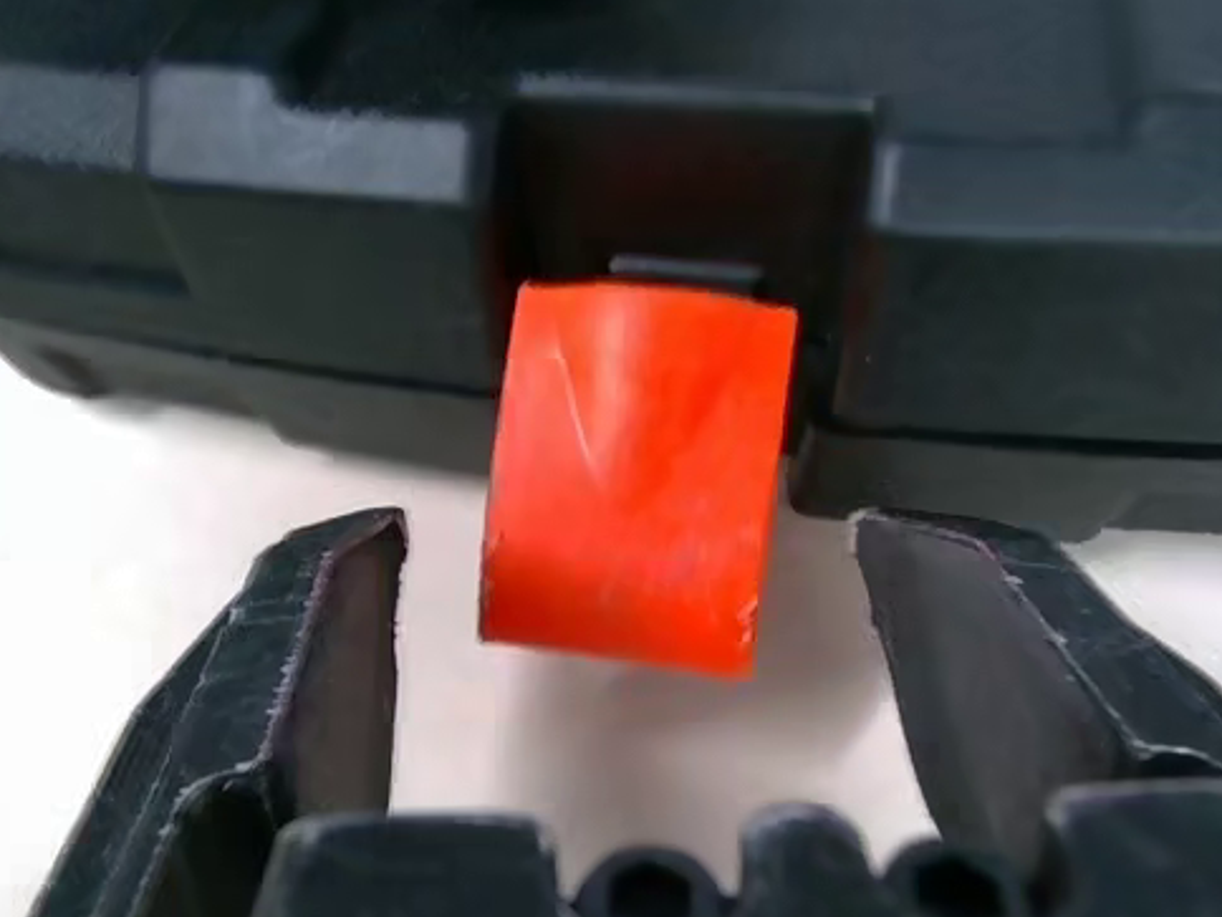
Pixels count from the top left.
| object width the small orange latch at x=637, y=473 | 0.028 meters |
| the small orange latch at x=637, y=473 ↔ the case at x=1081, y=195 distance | 0.045 meters |
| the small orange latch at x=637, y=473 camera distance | 0.093 meters |
